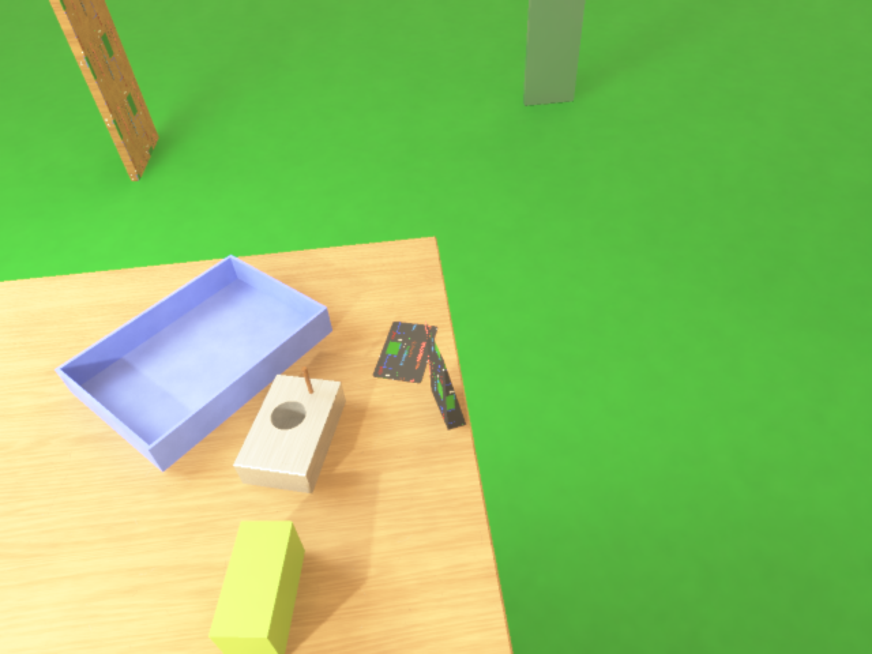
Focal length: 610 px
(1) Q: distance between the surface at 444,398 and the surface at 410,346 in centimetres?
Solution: around 12.4 centimetres
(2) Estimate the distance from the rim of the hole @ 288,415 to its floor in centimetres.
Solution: around 2.7 centimetres
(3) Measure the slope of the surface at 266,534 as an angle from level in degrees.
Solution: around 0°
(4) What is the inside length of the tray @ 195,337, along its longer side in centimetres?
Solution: around 22.3 centimetres
